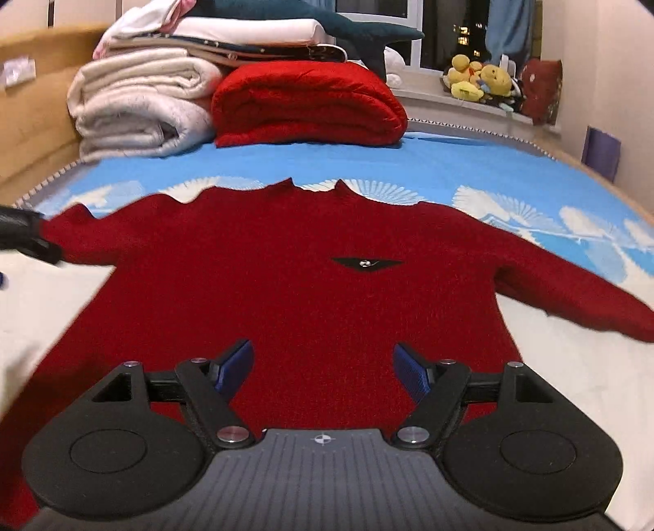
**Question:** what depth is the red blanket at
**Answer:** Approx. 69.9 cm

**Question:** Estimate the camera's range to the black emblem.
**Answer:** Approx. 34.4 cm

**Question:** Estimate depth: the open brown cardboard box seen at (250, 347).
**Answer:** Not found

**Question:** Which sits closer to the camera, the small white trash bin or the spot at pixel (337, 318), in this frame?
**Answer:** Not in this picture

**Question:** Give the pixel coordinates of the small red knit sweater.
**Answer:** (294, 278)

